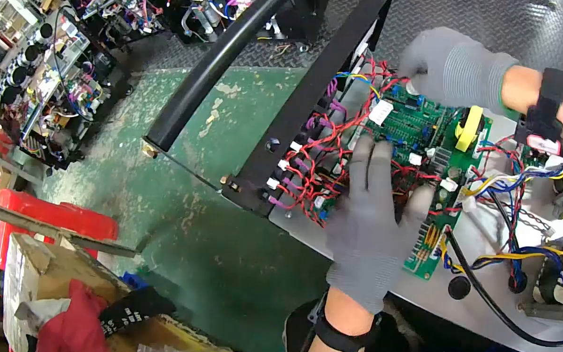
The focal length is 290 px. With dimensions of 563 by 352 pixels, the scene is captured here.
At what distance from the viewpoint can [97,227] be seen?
3.191 feet

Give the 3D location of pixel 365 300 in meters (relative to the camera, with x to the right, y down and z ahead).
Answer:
(0.075, 0.116, 0.243)

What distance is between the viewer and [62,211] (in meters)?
0.90

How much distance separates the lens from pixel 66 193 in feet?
4.29

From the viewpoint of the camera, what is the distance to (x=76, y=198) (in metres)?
1.24

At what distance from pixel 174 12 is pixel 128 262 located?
1.03m

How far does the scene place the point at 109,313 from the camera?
432mm

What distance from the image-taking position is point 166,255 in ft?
3.02

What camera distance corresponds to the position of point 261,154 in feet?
0.74

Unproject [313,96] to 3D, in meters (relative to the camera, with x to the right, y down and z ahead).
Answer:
(0.025, -0.064, 0.227)

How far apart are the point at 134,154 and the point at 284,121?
1.14m

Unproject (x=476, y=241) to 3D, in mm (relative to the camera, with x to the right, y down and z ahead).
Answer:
(243, 87, 301)

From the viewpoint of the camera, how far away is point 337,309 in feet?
0.85

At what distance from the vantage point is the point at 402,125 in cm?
37.0
